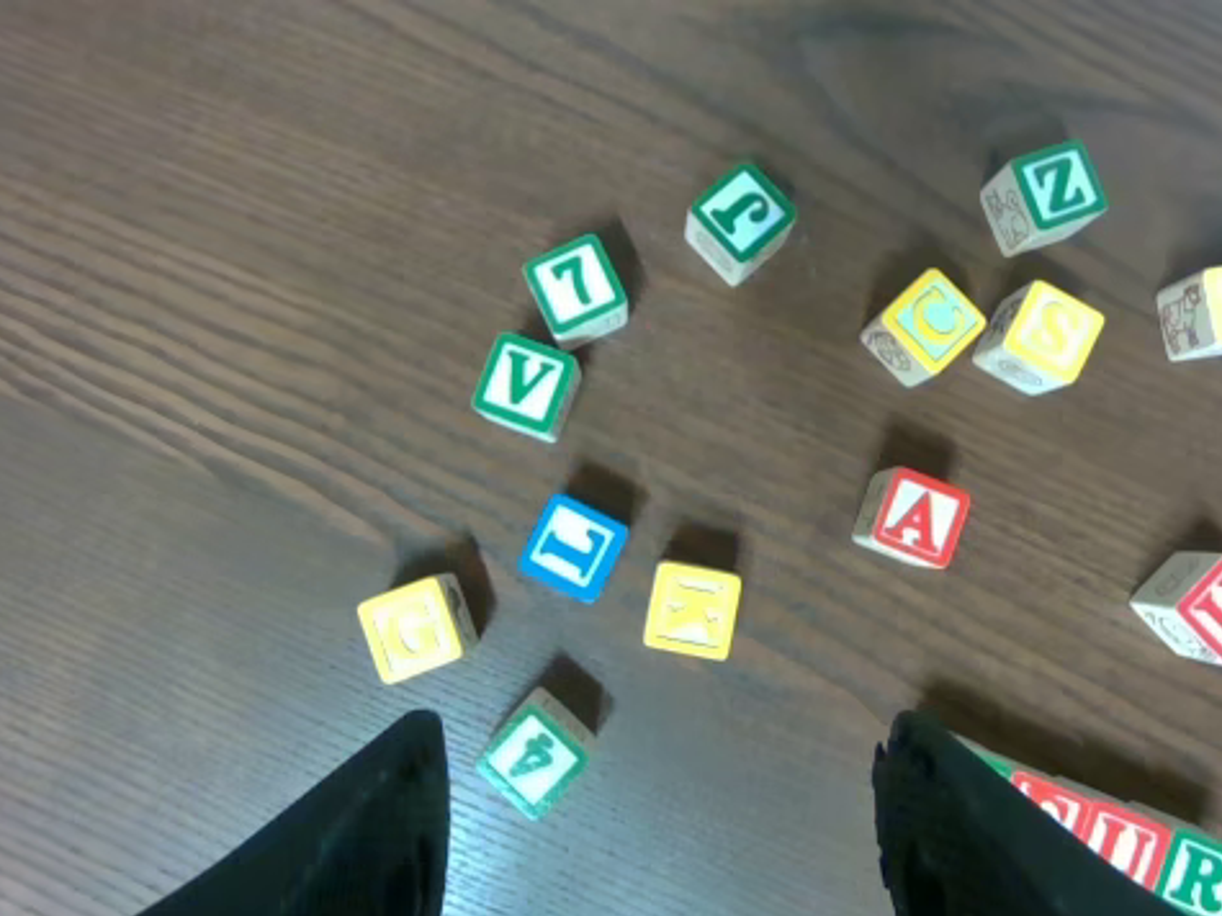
If a laser dot intended for the yellow cube seen at column 693, row 593 fell on the yellow-topped cube seen at column 927, row 325, would the dot be off to the right or left of where it should be? Answer in JSON. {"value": "right"}
For a grab at the centre of this view, which way would the grab be too far relative to the red-lettered wooden cube seen at column 911, row 518, left or right? Answer in JSON. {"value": "left"}
Scanning the image column by column from right to left, which do you reach first, the yellow-topped cube seen at column 927, row 325 or the yellow cube seen at column 693, row 593? Answer in JSON. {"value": "the yellow-topped cube"}
